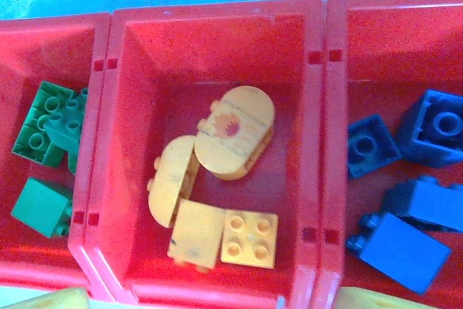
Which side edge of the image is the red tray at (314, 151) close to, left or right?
right
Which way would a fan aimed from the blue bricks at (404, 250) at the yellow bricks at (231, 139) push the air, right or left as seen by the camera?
left
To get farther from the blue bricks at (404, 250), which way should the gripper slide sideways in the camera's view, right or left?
left
